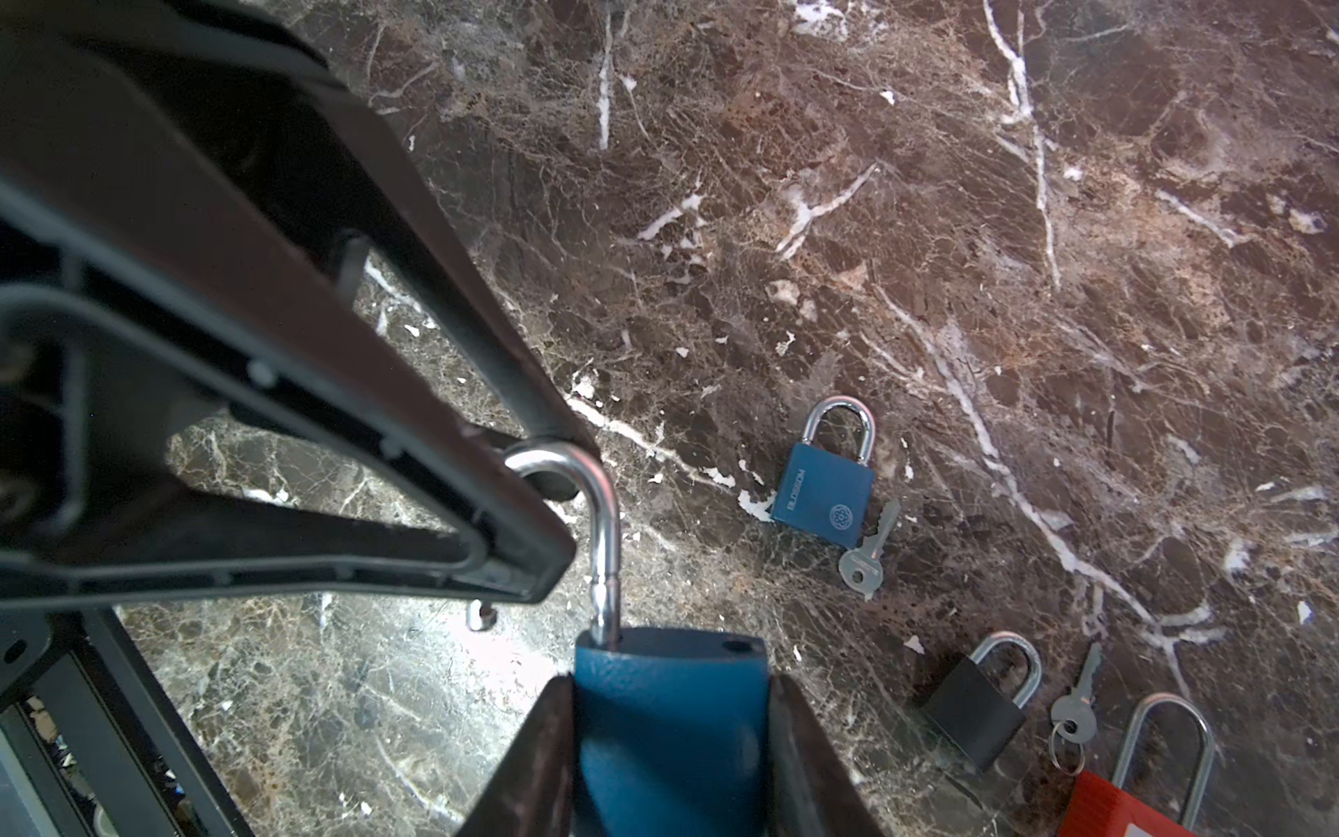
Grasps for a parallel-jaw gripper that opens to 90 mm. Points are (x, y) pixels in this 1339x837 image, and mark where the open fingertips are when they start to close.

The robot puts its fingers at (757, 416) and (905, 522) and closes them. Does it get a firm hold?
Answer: Yes

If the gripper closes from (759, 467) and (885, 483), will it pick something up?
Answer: Yes

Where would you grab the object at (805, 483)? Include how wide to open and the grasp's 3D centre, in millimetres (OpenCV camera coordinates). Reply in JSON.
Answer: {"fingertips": [[764, 442], [891, 491]], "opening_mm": 60, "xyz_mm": [74, 14, 215]}

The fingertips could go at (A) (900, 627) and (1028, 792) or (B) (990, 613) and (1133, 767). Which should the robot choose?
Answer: A

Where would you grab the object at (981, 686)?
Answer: [[927, 635], [1031, 739]]

